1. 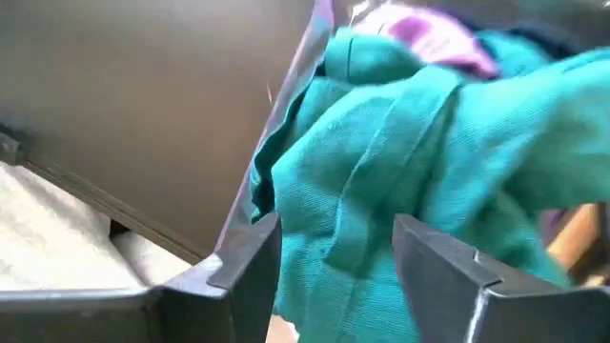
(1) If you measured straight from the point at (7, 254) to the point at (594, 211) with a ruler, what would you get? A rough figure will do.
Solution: 49 cm
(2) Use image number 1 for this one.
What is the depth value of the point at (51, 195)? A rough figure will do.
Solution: 28 cm
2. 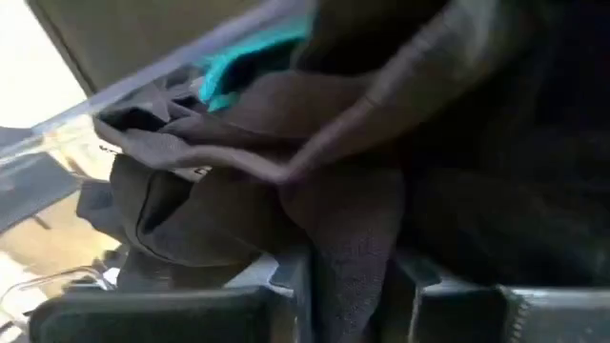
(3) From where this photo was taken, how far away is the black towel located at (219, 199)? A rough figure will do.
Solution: 10 cm
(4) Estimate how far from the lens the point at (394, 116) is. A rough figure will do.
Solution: 8 cm
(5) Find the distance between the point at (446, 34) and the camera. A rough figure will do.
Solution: 6 cm
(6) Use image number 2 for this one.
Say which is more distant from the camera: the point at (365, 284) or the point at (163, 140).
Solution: the point at (163, 140)
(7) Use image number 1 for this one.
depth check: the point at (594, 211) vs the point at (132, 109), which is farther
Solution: the point at (132, 109)
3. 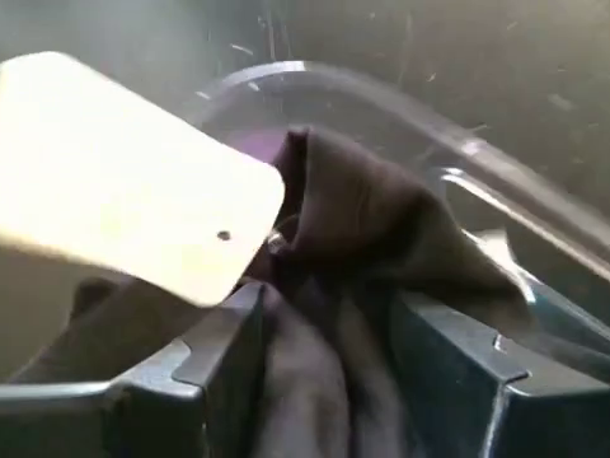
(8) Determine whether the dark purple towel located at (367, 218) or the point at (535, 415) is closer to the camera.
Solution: the point at (535, 415)
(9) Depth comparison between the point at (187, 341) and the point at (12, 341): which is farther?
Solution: the point at (12, 341)
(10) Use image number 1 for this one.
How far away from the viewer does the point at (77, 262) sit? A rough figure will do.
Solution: 29 cm
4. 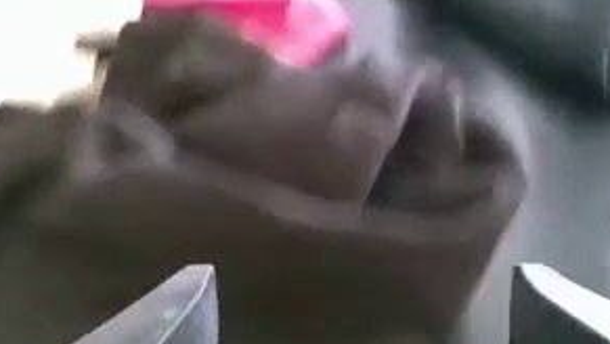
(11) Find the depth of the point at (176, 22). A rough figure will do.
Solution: 28 cm
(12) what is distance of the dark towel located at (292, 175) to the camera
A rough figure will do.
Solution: 21 cm
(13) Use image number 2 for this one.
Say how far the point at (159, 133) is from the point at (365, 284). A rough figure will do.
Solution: 8 cm
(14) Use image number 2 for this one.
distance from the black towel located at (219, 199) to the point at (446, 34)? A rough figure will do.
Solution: 8 cm
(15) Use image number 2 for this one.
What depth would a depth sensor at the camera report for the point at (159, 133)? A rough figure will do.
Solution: 11 cm
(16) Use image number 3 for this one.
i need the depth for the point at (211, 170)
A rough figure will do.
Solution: 11 cm
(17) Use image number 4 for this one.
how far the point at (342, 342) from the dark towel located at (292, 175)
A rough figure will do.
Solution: 5 cm
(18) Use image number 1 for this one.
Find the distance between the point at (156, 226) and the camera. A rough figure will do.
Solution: 27 cm
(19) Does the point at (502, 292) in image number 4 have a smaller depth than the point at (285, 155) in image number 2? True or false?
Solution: false
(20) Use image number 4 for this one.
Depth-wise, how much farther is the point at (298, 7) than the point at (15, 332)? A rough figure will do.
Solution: 12 cm
